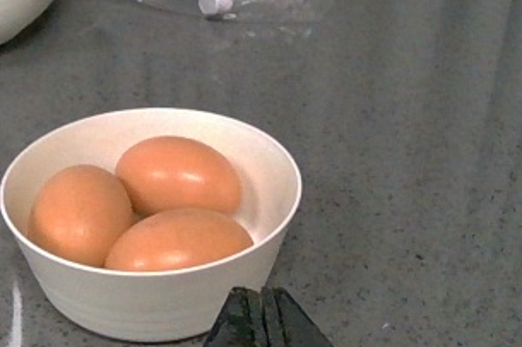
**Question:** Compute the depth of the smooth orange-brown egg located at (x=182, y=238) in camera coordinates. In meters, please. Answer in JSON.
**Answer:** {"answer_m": 0.241}

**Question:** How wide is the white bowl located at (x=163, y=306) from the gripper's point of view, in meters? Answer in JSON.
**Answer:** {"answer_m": 0.109}

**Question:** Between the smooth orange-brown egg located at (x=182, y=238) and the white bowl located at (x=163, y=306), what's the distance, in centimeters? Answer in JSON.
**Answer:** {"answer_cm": 2.5}

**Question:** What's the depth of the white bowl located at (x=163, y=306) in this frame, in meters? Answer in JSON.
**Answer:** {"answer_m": 0.233}

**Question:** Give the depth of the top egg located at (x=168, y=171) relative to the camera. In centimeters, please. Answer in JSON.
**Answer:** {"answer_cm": 29.0}

